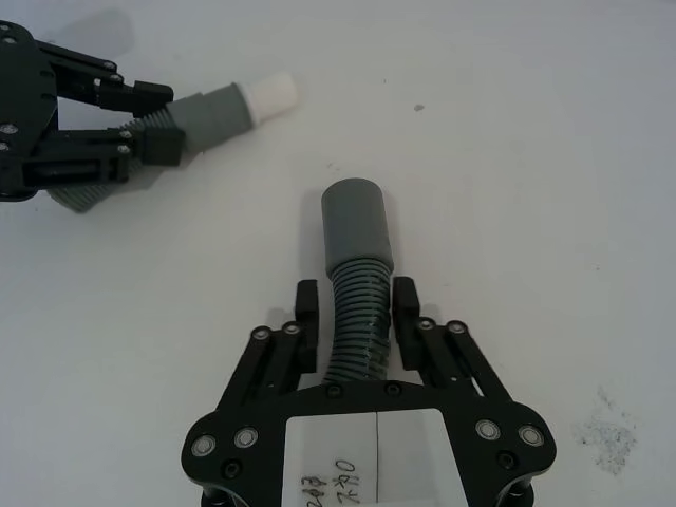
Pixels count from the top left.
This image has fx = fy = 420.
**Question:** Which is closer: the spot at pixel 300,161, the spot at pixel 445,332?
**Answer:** spot at pixel 445,332

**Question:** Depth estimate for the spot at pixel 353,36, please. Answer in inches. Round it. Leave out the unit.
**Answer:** 10

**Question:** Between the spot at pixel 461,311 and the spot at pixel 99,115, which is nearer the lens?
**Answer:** spot at pixel 461,311

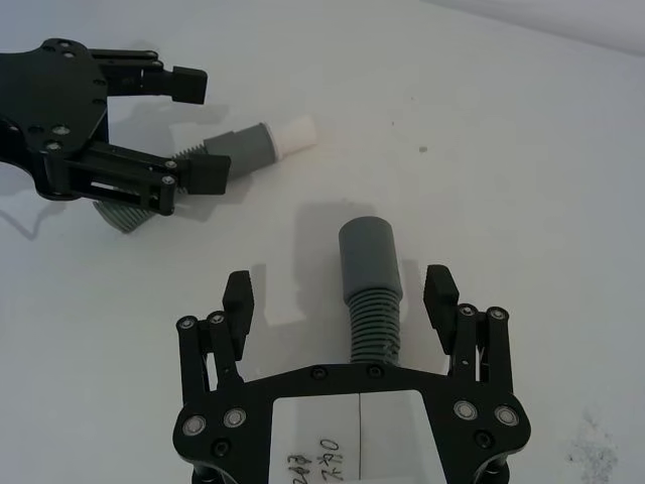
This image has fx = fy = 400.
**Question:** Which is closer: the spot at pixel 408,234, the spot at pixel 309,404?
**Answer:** spot at pixel 309,404

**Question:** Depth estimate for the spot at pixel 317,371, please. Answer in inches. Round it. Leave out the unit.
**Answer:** 5

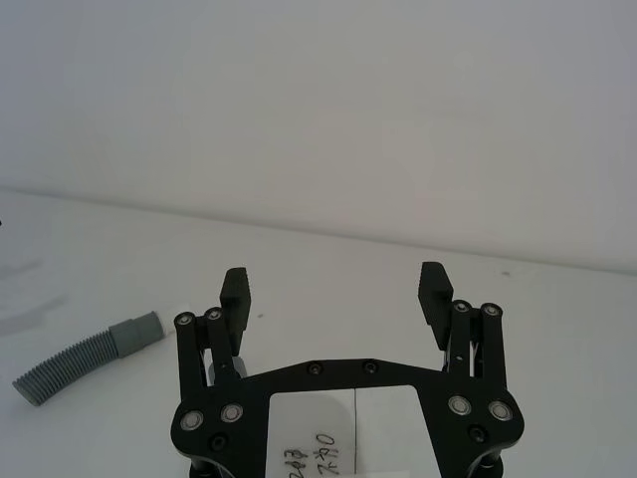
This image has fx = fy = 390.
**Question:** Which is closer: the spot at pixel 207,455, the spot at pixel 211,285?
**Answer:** spot at pixel 207,455

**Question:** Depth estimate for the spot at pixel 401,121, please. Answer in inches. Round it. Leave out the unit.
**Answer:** 17

